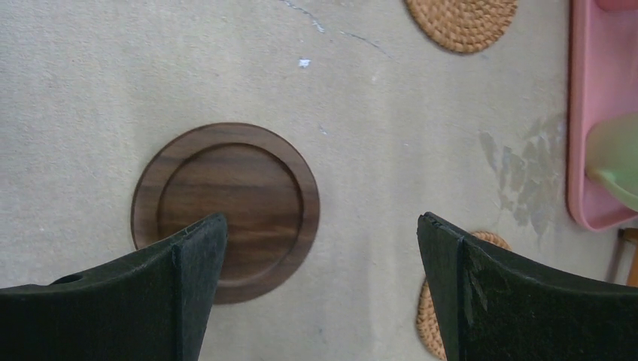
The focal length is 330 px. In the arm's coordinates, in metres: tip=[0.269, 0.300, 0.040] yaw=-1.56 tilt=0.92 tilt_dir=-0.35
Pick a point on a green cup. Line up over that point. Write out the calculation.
Green cup: pixel (612, 137)
Where the gripper would land: (300, 211)
Gap right in the image ≈ 0.266 m
Gap up in the image ≈ 0.047 m
Image right, in the arm's axes = (cos(yaw), sin(yaw)) = (cos(-1.56), sin(-1.56)) = (0.011, -1.000)
Image up, in the arm's axes = (-sin(yaw), cos(yaw)) = (1.000, 0.011)
Move = gap right · image right + gap up · image up = 0.266 · (0.011, -1.000) + 0.047 · (1.000, 0.011) = (0.050, -0.265) m
Target = tip + move = (0.269, 0.300) + (0.050, -0.265) = (0.319, 0.035) m
Distance to move = √(0.050² + (-0.265)²) = 0.270 m
Lined up before moving (within 0.02 m)? 0.270 ≥ 0.02, so no
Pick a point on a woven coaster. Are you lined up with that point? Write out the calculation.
Woven coaster: pixel (463, 24)
Where the gripper would land: (300, 211)
Gap right in the image ≈ 0.114 m
Gap up in the image ≈ 0.117 m
Image right, in the arm's axes = (cos(yaw), sin(yaw)) = (cos(-1.56), sin(-1.56)) = (0.011, -1.000)
Image up, in the arm's axes = (-sin(yaw), cos(yaw)) = (1.000, 0.011)
Move = gap right · image right + gap up · image up = 0.114 · (0.011, -1.000) + 0.117 · (1.000, 0.011) = (0.118, -0.113) m
Target = tip + move = (0.269, 0.300) + (0.118, -0.113) = (0.387, 0.187) m
Distance to move = √(0.118² + (-0.113)²) = 0.163 m
Lined up (within 0.02 m)? 0.163 ≥ 0.02, so no
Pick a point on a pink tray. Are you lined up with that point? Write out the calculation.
Pink tray: pixel (603, 95)
Where the gripper would land: (300, 211)
Gap right in the image ≈ 0.292 m
Gap up in the image ≈ 0.087 m
Image right, in the arm's axes = (cos(yaw), sin(yaw)) = (cos(-1.56), sin(-1.56)) = (0.011, -1.000)
Image up, in the arm's axes = (-sin(yaw), cos(yaw)) = (1.000, 0.011)
Move = gap right · image right + gap up · image up = 0.292 · (0.011, -1.000) + 0.087 · (1.000, 0.011) = (0.090, -0.291) m
Target = tip + move = (0.269, 0.300) + (0.090, -0.291) = (0.359, 0.009) m
Distance to move = √(0.090² + (-0.291)²) = 0.305 m
Lined up (within 0.02 m)? 0.305 ≥ 0.02, so no
